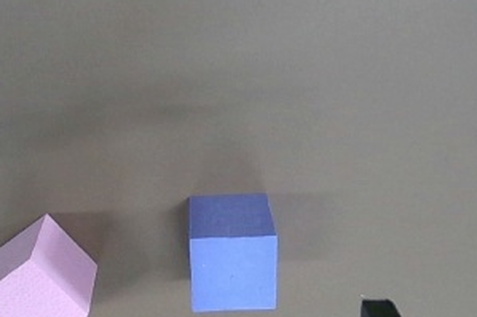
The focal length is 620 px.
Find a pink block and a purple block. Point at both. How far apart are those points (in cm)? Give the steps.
Pink block: pixel (37, 277), depth ≈ 41.3 cm
Purple block: pixel (233, 236), depth ≈ 41.9 cm
Offset across the image ≈ 13.5 cm
Depth offset = 41.9 - 41.3 = 0.6 cm
Straight-line distance = sqrt(offset across the image^2 + depth offset^2) = sqrt(13.5^2 + 0.6^2) = 13.5 cm
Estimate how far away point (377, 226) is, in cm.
48.6
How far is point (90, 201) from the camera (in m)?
0.47
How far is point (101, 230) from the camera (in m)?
0.47
